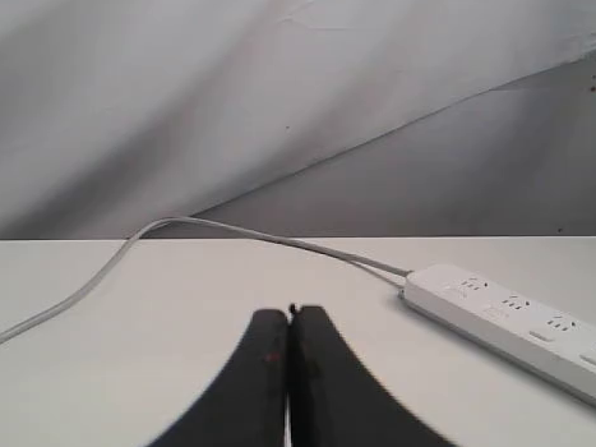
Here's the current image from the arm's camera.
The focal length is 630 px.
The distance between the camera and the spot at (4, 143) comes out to 86 centimeters.
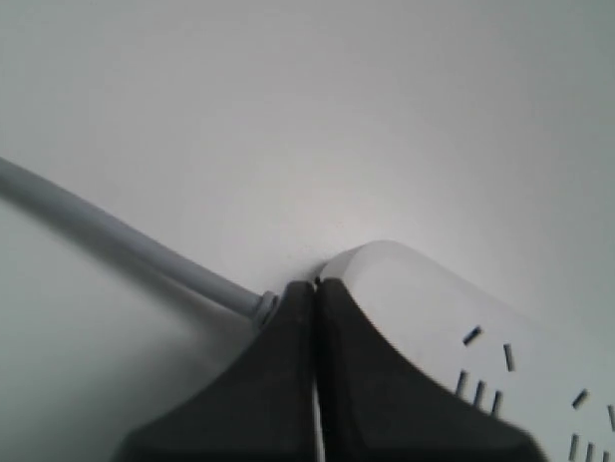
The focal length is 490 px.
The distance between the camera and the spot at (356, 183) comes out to 18 centimeters.
